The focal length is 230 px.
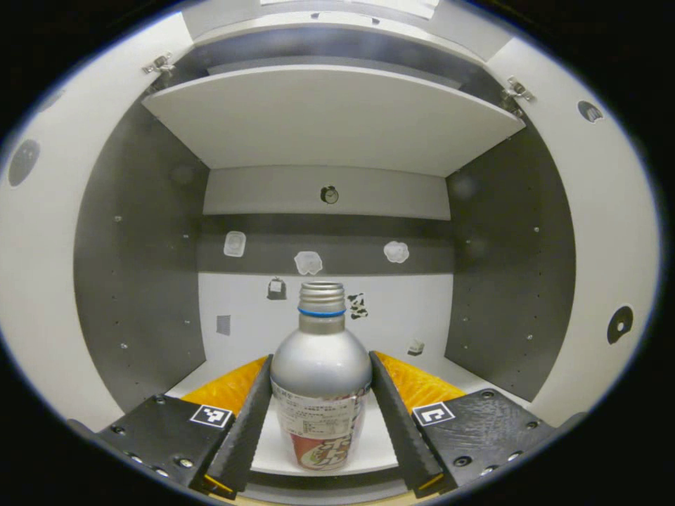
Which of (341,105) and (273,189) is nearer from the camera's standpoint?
(341,105)

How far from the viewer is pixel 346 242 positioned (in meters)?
0.38

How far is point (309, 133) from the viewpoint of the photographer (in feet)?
0.92

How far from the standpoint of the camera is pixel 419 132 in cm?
26.8

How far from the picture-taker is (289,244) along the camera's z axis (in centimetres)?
36.6

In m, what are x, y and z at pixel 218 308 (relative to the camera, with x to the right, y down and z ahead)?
(-0.207, 0.109, 0.343)

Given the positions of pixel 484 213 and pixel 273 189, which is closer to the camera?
pixel 484 213

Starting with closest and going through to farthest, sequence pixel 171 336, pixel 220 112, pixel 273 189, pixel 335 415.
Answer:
1. pixel 335 415
2. pixel 220 112
3. pixel 171 336
4. pixel 273 189

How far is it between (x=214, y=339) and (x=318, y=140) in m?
0.42

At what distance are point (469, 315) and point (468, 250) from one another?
0.13m

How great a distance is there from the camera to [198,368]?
0.30 m

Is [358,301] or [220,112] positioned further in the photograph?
[358,301]

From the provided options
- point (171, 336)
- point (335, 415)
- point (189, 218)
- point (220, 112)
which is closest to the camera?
point (335, 415)

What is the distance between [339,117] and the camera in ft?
0.79

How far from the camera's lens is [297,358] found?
0.10m

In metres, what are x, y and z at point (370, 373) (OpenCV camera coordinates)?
(0.020, 0.078, 0.111)

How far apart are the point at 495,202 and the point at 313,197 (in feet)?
1.00

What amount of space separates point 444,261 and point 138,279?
1.604 ft

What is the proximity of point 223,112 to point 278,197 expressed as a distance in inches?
7.69

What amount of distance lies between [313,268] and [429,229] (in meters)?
0.23

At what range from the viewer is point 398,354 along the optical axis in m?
0.38

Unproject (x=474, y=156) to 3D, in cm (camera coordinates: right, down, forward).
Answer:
(24.4, -19.3, 30.8)

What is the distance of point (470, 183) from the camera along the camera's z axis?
1.110ft
